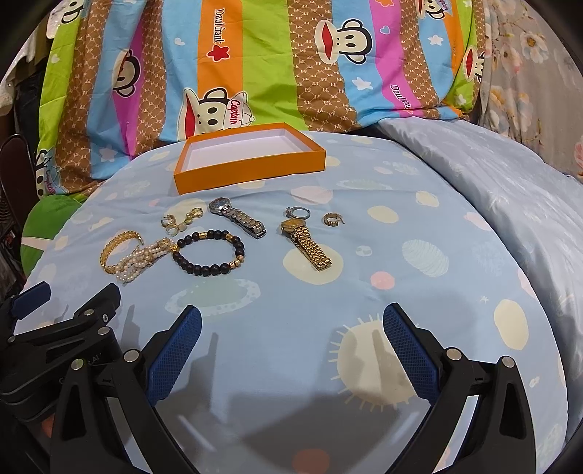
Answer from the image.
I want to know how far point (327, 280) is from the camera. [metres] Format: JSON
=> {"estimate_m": 0.170}
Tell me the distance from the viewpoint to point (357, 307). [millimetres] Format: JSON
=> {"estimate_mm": 152}
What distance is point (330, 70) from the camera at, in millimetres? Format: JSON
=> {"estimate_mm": 520}
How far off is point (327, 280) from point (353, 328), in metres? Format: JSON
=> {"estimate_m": 0.044}
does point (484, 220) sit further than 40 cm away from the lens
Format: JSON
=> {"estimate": false}
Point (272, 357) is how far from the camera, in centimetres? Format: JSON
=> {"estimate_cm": 12.7}
